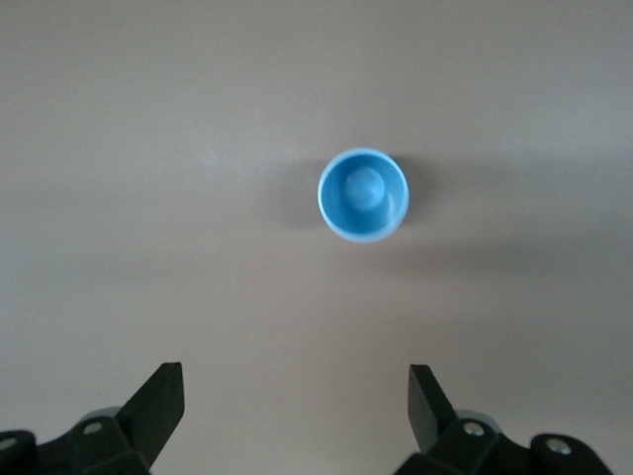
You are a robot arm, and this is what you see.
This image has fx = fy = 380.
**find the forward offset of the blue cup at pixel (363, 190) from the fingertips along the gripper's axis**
10.4 inches

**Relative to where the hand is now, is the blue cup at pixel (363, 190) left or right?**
right

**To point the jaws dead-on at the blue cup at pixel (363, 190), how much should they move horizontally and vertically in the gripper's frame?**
2.3 inches to the right, 3.8 inches up

